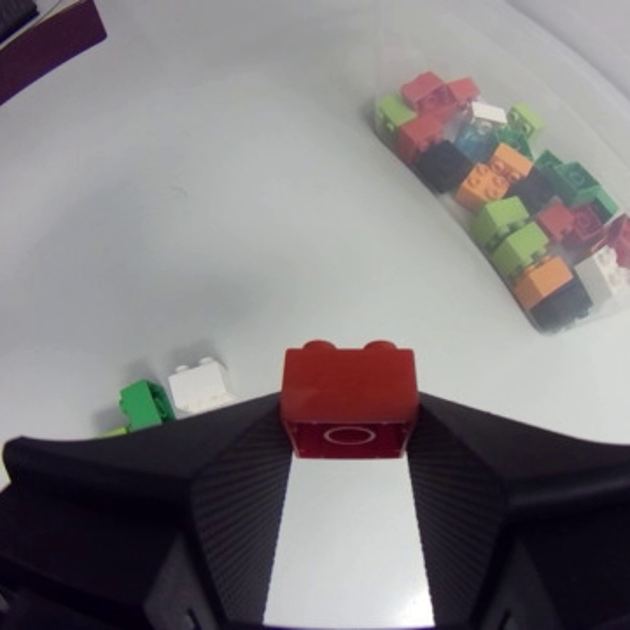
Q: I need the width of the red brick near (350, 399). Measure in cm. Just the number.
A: 3.2
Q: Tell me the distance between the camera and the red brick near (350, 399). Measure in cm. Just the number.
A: 8.9
